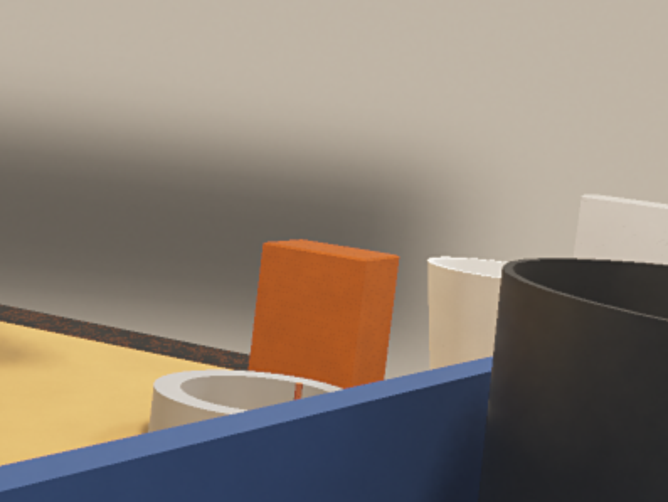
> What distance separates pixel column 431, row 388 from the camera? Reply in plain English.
Pixel column 431, row 388 sits about 43.8 centimetres away.
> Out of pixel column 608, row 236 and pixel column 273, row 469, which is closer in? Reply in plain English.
Pixel column 273, row 469 is closest.
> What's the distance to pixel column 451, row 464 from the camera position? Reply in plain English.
Its depth is about 46.0 centimetres.
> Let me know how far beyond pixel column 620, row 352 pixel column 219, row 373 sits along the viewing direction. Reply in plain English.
Looks like 33.4 centimetres.
